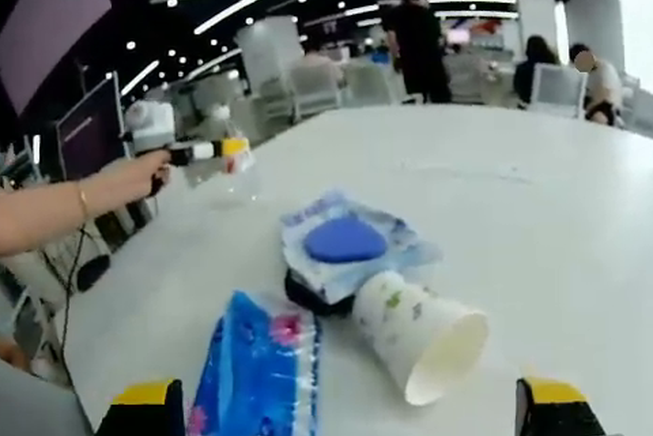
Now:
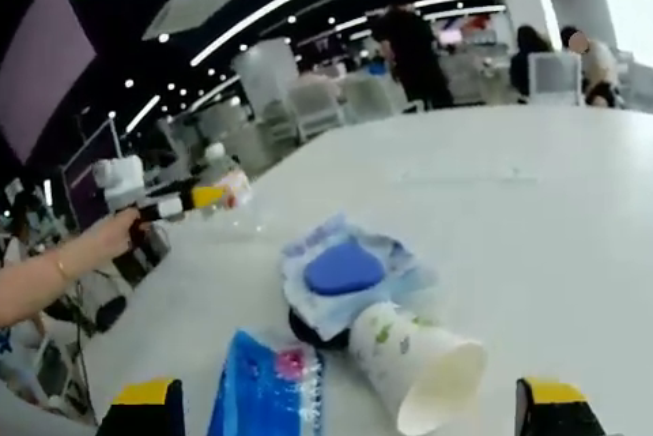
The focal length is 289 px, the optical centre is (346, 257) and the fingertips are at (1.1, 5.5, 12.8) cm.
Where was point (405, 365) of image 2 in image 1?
[417, 330]
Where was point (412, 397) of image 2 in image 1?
[422, 362]
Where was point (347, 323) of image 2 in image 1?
[353, 289]
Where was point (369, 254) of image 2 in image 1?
[371, 228]
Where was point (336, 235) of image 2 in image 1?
[336, 208]
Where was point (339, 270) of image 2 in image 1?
[341, 240]
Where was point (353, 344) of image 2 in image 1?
[356, 310]
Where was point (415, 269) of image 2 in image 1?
[418, 245]
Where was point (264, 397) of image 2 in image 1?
[259, 361]
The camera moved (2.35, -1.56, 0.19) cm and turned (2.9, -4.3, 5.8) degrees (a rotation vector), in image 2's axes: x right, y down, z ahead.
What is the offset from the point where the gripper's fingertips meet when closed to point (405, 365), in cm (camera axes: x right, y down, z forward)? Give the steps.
In image 1: (417, 330)
Lens distortion: small
Corrected for the turn = (417, 330) rotated by (-2.9, 4.3, -5.8) degrees = (450, 339)
Disparity in x = 450 − 405 = 45 px
Pixels from centre = 450 − 346 = 104 px
Depth = (focal length × move right − pixels from centre × move ahead) ÷ disparity = (289 × 2.35 − 104 × 0.19) ÷ 45 = (679.15 − 19.76) ÷ 45 = 659.39 ÷ 45 = 14.7 cm
Right of the camera ≈ 3.1 cm
Down from the camera ≈ 5.8 cm
From the fingertips = (right, down, depth) − fingertips = (3.1, 5.8, 14.7) − (1.1, 5.5, 12.8) = (2.0, 0.3, 1.9) cm
Between the fingers? no
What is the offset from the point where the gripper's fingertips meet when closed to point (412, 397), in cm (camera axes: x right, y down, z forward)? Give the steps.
In image 1: (422, 362)
Lens distortion: large, but it has little effect on this depth
Corrected for the turn = (422, 362) rotated by (-2.9, 4.3, -5.8) degrees = (459, 372)
Disparity in x = 459 − 412 = 47 px
Pixels from centre = 459 − 346 = 113 px
Depth = (focal length × move right − pixels from centre × move ahead) ÷ disparity = (289 × 2.35 − 113 × 0.19) ÷ 47 = (679.15 − 21.47) ÷ 47 = 657.68 ÷ 47 = 14.0 cm
Right of the camera ≈ 3.6 cm
Down from the camera ≈ 7.5 cm
From the fingertips = (right, down, depth) − fingertips = (3.6, 7.5, 14.0) − (1.1, 5.5, 12.8) = (2.5, 2.0, 1.2) cm
Between the fingers? no
